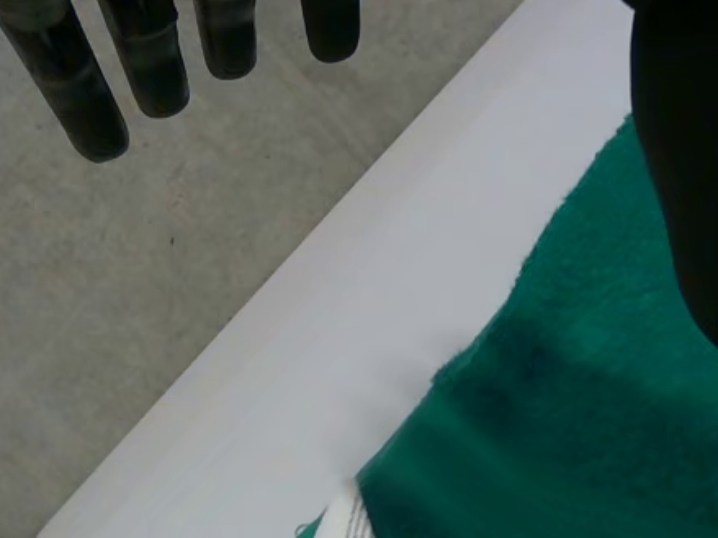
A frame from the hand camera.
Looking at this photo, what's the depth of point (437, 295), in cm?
Roughly 36.4 centimetres.

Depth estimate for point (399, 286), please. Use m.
Roughly 0.410 metres.

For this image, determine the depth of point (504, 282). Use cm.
Roughly 32.3 centimetres.

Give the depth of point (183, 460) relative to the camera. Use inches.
Roughly 18.6 inches.

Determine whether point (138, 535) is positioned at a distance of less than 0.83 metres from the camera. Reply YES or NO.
YES.

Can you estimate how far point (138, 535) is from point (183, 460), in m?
Roughly 0.060 metres.

